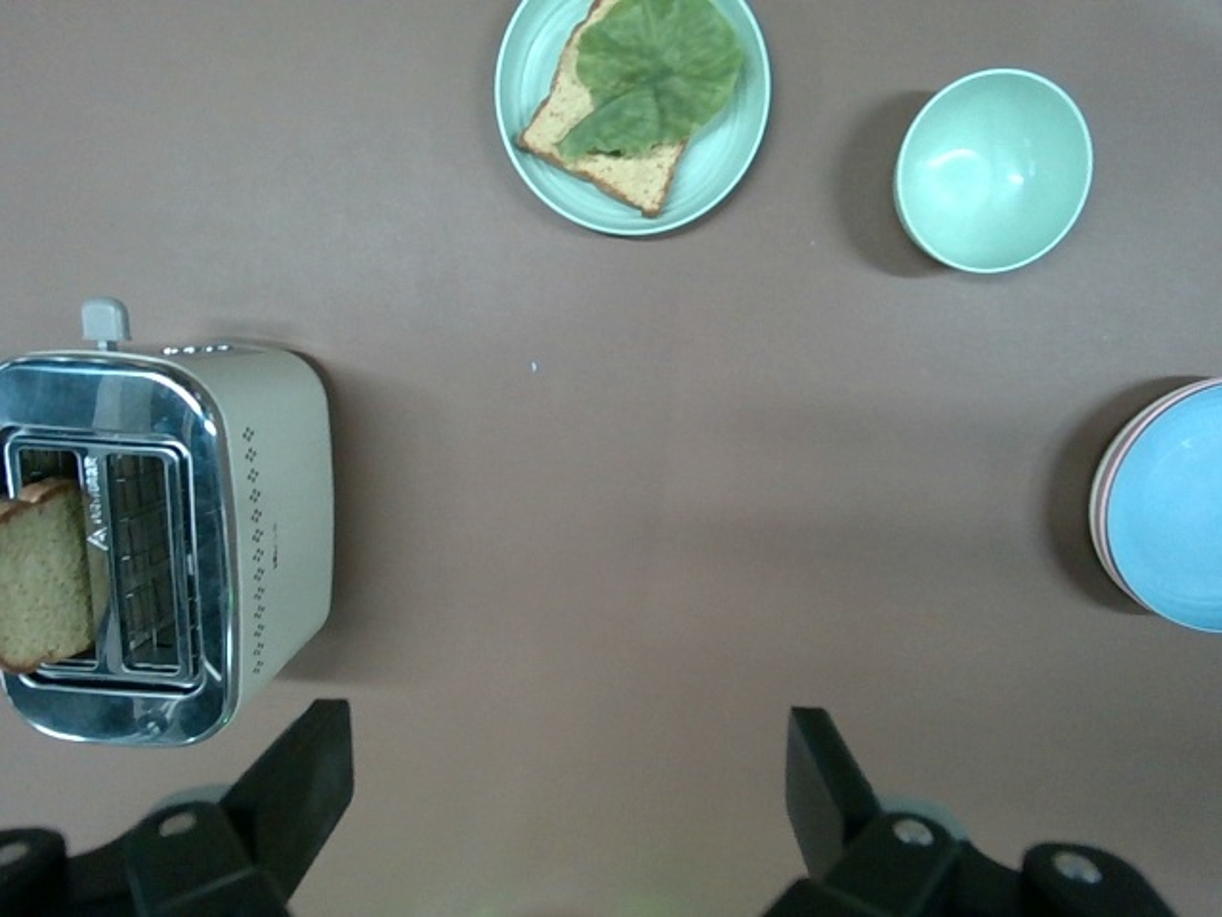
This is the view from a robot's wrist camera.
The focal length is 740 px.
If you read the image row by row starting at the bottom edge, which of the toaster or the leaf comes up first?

the toaster

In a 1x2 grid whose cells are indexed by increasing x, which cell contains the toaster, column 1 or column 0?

column 0

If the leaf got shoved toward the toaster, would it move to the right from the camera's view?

no

